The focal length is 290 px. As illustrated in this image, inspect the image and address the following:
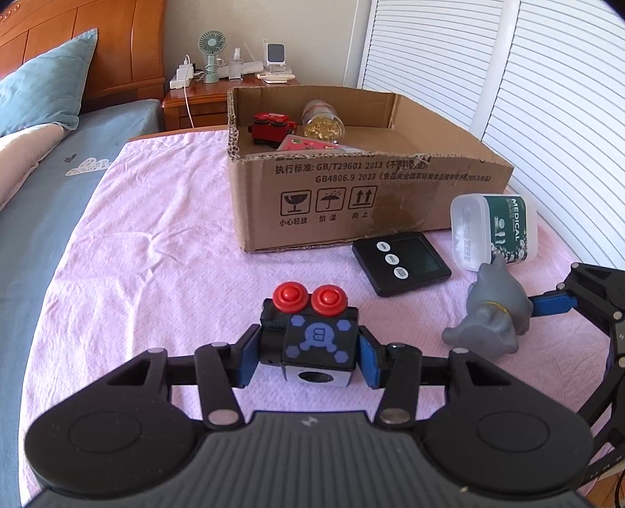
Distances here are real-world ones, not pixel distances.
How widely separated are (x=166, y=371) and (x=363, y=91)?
0.426 m

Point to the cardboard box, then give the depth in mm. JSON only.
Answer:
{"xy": [352, 188], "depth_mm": 192}

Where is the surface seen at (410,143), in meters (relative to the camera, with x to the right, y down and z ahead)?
(0.146, -0.170, 0.378)

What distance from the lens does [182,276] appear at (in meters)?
0.193

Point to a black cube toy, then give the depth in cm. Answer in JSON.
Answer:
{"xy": [313, 340], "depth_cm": 13.6}

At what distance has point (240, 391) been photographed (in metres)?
0.143

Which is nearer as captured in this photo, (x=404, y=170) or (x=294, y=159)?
(x=294, y=159)

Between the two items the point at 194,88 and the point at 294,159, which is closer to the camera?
the point at 294,159

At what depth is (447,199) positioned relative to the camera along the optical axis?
0.224m

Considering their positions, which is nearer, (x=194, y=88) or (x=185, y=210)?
(x=185, y=210)

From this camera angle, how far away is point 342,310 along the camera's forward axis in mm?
146

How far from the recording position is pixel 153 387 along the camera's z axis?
67mm

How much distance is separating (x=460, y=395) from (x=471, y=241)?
180 mm

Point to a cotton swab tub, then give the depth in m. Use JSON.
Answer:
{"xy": [496, 231], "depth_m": 0.196}

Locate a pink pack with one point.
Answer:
[309, 145]

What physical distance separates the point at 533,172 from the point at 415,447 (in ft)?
2.155

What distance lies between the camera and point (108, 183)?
0.270m

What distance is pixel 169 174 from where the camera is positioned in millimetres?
288

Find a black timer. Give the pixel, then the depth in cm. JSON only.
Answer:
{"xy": [402, 262], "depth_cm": 21.2}

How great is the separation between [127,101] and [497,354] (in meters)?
1.176

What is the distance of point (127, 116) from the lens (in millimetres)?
662

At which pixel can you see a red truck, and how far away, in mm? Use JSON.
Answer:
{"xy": [272, 127], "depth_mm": 302}

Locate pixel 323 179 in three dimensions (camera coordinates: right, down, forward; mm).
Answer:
(9, -52, 181)
